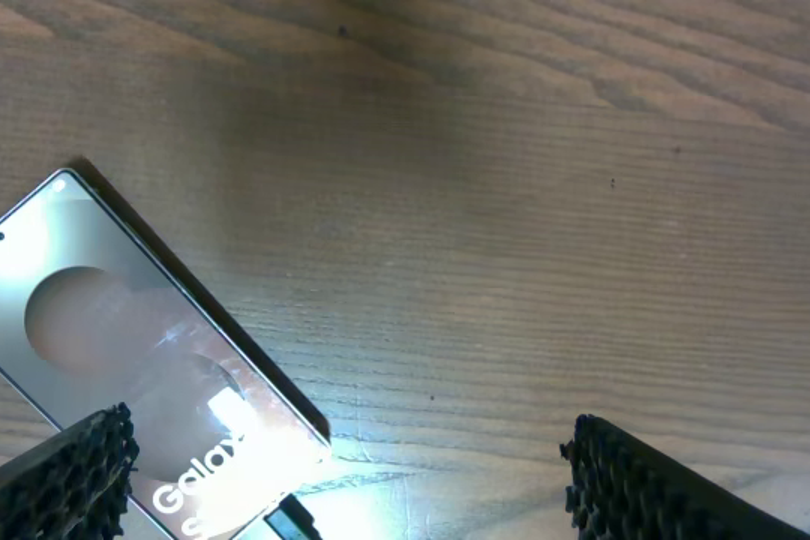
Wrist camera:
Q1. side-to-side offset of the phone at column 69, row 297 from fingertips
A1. left by 11.8 cm

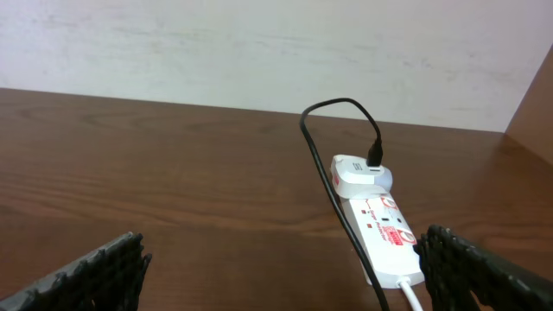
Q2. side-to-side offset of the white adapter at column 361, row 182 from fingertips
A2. right by 10.5 cm

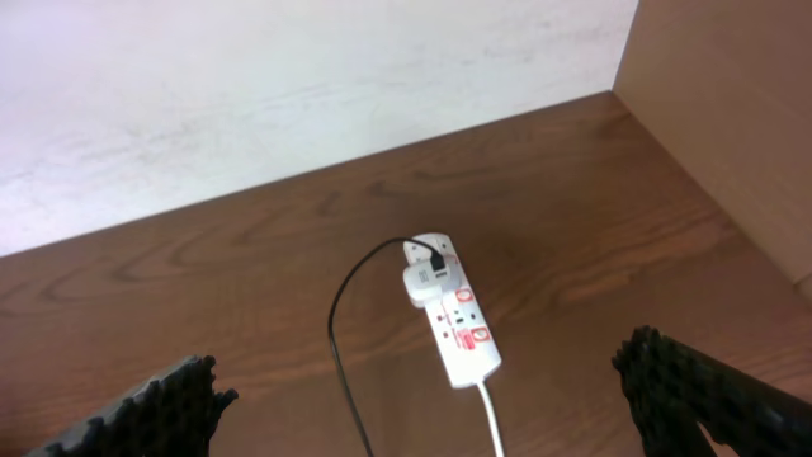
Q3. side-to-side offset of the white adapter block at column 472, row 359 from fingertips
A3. right by 8.0 cm

